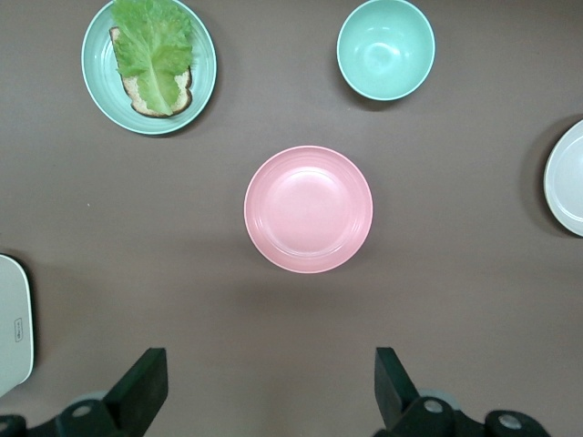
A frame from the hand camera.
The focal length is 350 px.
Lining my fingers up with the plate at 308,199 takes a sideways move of 3 cm right.
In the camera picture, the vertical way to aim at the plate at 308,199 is up.
